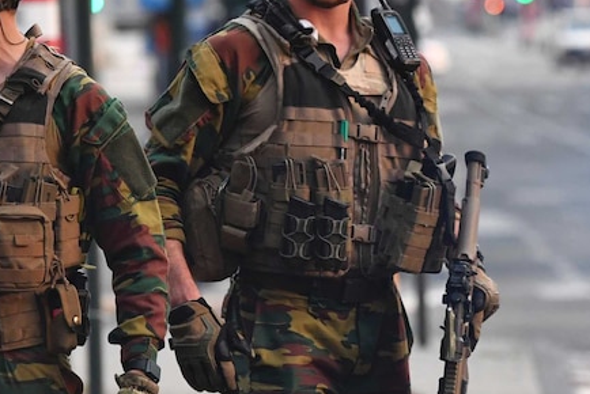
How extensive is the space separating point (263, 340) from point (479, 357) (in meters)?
10.6

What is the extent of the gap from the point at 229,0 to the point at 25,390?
2651cm

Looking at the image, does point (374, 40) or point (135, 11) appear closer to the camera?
point (374, 40)

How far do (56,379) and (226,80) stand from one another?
2.90ft

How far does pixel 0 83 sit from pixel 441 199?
1100 millimetres

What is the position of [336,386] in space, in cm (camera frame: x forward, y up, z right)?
(568, -42, 9)

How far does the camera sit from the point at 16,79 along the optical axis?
5136 millimetres

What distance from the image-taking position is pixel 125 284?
522 centimetres

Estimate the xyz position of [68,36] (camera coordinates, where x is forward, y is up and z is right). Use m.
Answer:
(24.82, 1.57, -2.21)

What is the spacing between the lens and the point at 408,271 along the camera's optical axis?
225 inches

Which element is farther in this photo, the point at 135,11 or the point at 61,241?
the point at 135,11

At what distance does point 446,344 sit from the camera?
5.65 metres

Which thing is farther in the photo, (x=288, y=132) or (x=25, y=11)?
(x=25, y=11)

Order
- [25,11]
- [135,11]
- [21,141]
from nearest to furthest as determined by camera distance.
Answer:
1. [21,141]
2. [25,11]
3. [135,11]

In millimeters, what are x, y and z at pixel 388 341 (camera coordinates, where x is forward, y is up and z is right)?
(5716, -325, 209)

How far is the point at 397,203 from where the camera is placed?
5.74 m

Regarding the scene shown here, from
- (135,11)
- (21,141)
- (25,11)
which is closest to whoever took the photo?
(21,141)

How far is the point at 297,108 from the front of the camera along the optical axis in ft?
18.7

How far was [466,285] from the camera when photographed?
224 inches

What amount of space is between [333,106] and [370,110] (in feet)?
0.29

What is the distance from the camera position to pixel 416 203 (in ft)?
18.7

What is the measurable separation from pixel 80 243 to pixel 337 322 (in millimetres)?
698

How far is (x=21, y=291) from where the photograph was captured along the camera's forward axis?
5.06m
